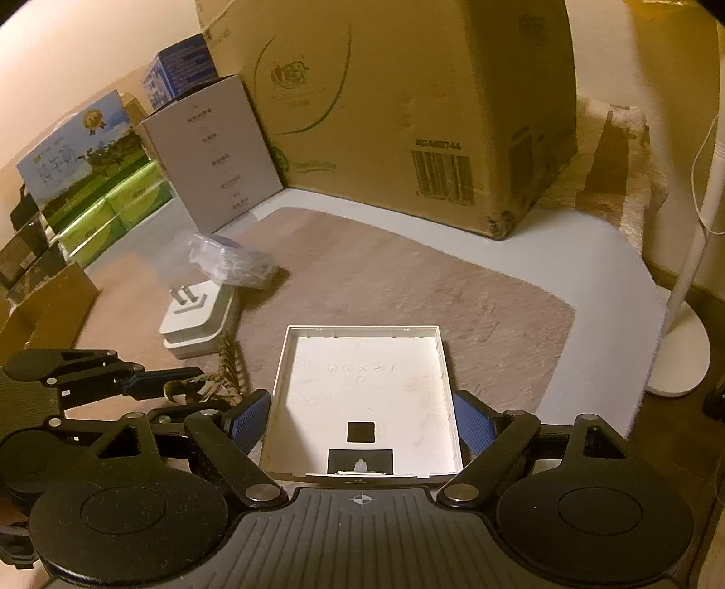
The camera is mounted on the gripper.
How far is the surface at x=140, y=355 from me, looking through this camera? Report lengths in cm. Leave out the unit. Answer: 27.1
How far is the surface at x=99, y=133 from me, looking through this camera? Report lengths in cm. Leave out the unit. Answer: 46.3
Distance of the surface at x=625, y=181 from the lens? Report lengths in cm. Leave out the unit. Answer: 26.1
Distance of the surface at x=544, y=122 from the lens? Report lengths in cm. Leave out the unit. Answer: 24.0
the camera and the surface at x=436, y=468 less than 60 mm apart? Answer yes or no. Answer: No
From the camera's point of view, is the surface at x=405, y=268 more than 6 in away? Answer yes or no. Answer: Yes
